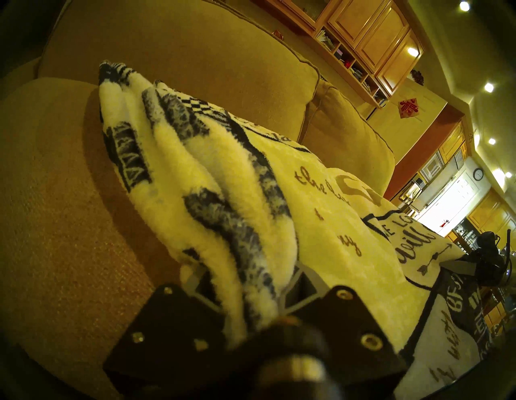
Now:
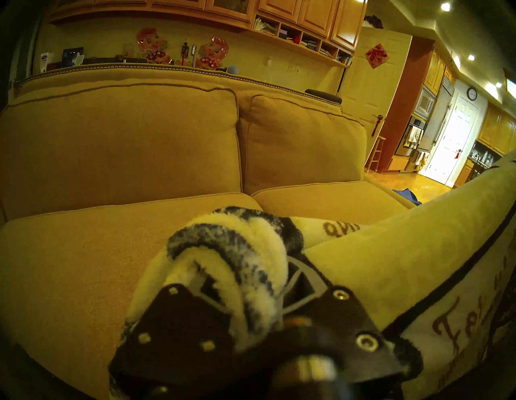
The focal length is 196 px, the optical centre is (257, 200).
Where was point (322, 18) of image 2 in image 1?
[377, 54]
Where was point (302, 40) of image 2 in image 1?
[351, 66]
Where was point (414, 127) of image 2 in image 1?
[415, 185]
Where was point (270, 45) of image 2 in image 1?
[320, 59]
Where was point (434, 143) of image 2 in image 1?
[426, 206]
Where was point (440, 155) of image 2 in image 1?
[427, 219]
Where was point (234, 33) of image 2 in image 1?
[294, 34]
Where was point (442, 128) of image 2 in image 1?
[439, 195]
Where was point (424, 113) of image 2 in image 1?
[428, 175]
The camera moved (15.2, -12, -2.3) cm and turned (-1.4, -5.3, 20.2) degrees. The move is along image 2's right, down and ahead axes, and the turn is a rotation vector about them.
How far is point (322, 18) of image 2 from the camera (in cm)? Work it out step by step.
Match in image 1: (377, 54)
Lens distortion: too large to triangulate
Estimated depth ≈ 165.8 cm
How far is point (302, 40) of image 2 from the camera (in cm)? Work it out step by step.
Match in image 1: (351, 66)
Lens distortion: too large to triangulate
Estimated depth ≈ 180.0 cm
